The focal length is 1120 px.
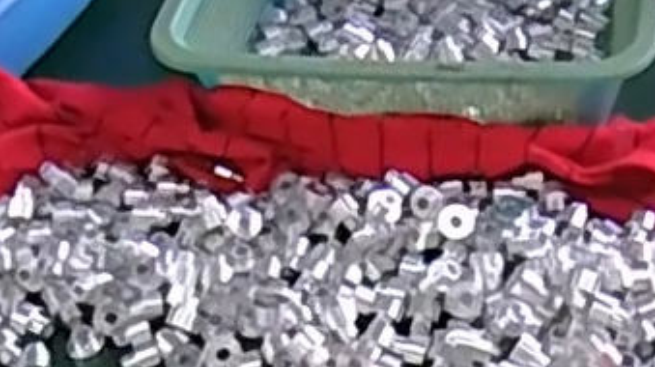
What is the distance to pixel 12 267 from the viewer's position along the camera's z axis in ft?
1.882

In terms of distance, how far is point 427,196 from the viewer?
56.1cm

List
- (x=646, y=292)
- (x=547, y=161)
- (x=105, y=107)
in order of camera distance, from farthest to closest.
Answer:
1. (x=105, y=107)
2. (x=547, y=161)
3. (x=646, y=292)

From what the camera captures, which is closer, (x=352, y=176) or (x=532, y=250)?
(x=532, y=250)

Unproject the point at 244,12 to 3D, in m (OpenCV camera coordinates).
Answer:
(-0.051, -0.106, 0.693)

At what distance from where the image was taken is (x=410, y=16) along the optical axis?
2.198 ft

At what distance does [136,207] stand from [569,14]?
276mm

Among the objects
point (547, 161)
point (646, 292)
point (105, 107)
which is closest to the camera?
point (646, 292)

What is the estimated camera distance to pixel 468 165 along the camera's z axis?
575 mm

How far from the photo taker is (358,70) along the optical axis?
1.941 feet

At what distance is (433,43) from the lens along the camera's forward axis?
2.110 feet

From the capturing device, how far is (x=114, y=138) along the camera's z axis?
2.052 feet

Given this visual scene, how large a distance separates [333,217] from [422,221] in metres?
0.046

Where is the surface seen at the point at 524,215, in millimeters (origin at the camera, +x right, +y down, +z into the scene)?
(98, 16, 552)

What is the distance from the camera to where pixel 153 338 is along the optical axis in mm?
538

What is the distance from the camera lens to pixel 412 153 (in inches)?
22.75

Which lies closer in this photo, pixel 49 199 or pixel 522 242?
pixel 522 242

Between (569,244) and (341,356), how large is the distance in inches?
4.84

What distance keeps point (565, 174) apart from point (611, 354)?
111 mm

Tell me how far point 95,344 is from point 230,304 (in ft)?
0.217

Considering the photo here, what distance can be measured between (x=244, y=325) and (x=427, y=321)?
8.6cm

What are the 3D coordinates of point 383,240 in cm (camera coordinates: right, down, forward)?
(2.8, 2.8, 55.6)
